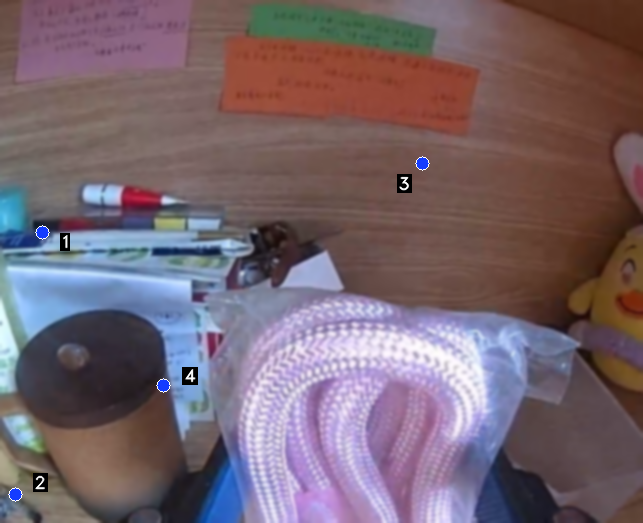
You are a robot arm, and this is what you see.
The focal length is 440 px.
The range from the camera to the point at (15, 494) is 8.9 in.
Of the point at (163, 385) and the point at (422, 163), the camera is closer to the point at (163, 385).
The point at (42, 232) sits 10.5 in from the camera.
